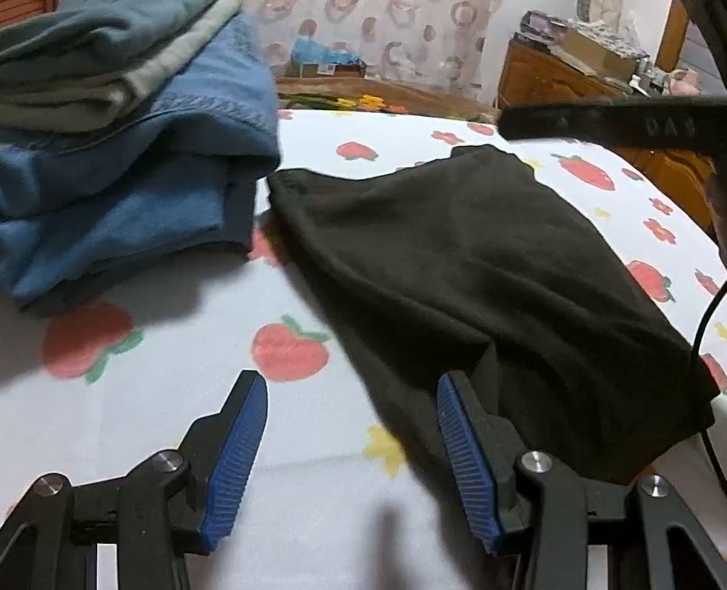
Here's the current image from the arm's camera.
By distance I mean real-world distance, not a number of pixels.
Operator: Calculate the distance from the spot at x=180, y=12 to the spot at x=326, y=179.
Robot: 148 millimeters
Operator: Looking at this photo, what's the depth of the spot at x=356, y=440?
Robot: 163 millimeters
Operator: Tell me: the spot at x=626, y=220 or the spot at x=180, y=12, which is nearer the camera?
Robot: the spot at x=180, y=12
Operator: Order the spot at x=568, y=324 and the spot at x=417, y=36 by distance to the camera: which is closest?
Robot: the spot at x=568, y=324
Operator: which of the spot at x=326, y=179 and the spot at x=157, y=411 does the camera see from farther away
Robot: the spot at x=326, y=179
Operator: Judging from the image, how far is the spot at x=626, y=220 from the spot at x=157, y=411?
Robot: 421 millimeters
